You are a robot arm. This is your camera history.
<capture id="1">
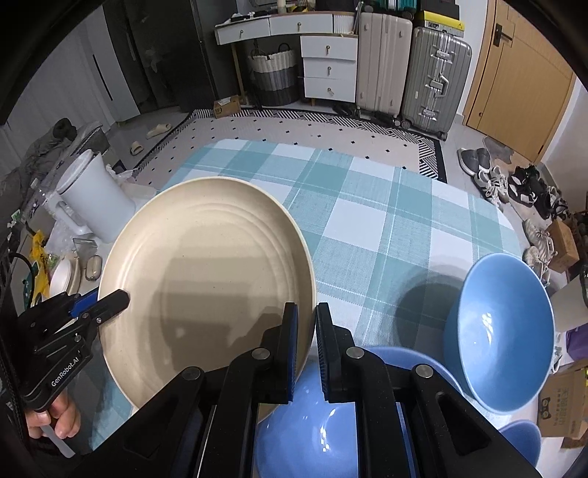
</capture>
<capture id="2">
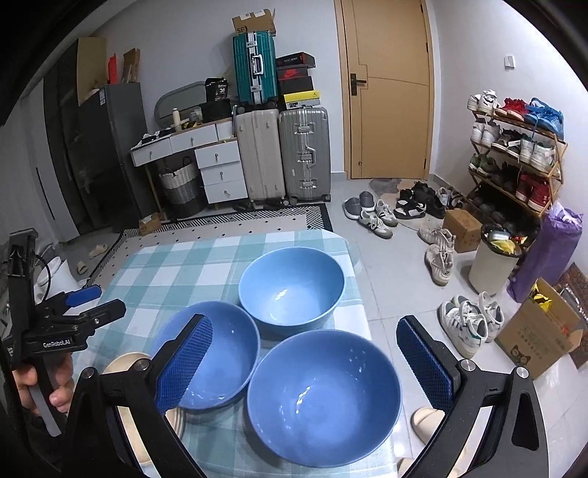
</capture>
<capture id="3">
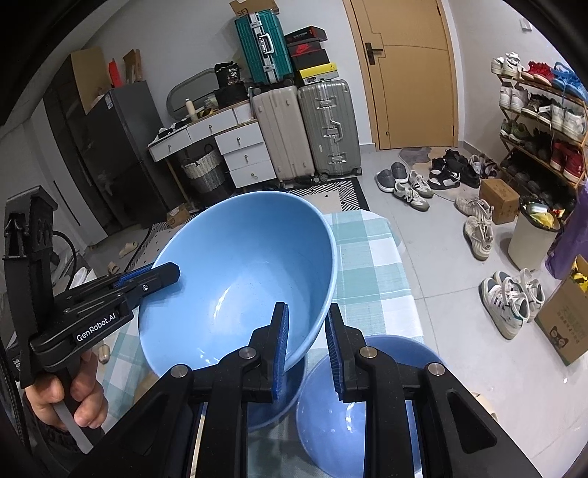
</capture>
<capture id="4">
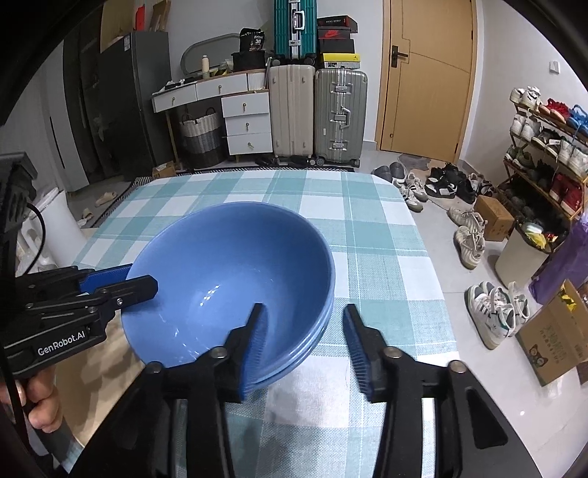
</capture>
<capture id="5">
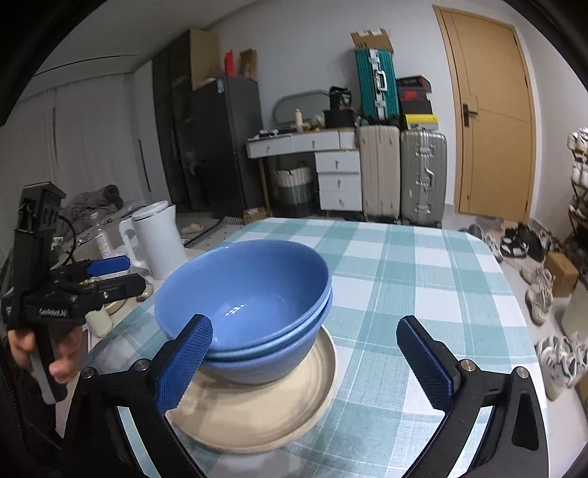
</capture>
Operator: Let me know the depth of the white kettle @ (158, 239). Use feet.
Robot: Approx. 2.0 feet.
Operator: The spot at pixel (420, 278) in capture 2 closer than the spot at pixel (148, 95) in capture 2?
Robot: Yes.
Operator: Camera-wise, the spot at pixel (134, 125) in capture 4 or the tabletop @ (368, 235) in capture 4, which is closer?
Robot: The tabletop @ (368, 235) in capture 4.
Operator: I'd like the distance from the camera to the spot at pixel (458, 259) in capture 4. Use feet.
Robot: Approx. 3.2 feet.
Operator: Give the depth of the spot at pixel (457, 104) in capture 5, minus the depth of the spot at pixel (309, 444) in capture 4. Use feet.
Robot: 4.7 feet.
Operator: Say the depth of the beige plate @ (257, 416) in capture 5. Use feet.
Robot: Approx. 0.6 feet.
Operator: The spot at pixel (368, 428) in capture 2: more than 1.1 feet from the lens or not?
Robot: No.
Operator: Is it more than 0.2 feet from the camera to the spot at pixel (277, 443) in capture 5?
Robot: Yes.
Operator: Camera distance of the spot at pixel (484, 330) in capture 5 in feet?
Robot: Approx. 0.8 feet.
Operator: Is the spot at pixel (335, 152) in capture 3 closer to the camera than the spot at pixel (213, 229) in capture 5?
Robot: Yes.
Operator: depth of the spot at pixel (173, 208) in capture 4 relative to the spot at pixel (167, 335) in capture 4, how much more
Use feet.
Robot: Approx. 0.9 feet.
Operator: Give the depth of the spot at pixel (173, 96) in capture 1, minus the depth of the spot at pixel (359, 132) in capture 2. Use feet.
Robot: -2.1 feet.
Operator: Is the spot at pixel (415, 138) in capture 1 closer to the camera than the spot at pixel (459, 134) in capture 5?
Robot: Yes.
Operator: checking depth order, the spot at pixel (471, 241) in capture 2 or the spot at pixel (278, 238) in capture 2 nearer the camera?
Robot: The spot at pixel (278, 238) in capture 2.
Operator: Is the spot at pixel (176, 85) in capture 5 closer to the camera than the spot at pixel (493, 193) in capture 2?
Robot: No.
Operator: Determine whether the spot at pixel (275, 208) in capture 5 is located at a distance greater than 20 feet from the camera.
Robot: No.
